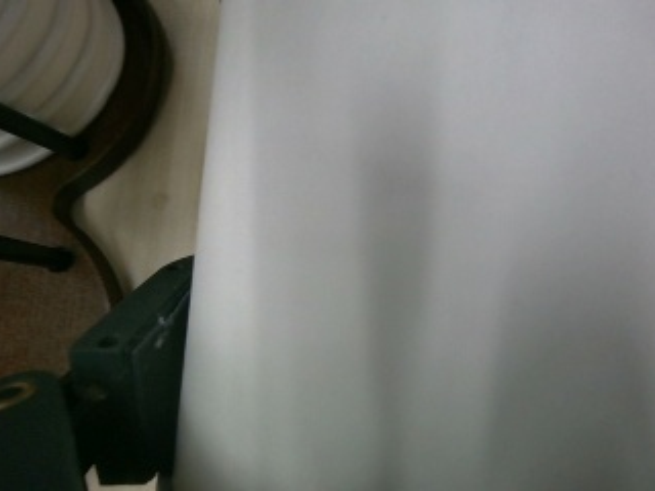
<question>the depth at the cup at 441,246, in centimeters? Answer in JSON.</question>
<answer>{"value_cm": 5.4}</answer>
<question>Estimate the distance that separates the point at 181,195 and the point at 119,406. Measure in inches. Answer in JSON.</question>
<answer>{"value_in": 4.3}</answer>
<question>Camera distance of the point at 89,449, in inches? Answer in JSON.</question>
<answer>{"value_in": 2.7}</answer>
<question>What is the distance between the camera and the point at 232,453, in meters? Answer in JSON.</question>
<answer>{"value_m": 0.062}</answer>
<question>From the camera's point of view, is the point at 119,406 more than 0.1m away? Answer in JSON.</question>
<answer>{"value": false}</answer>
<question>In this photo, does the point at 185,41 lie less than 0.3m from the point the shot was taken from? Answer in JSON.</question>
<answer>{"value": true}</answer>
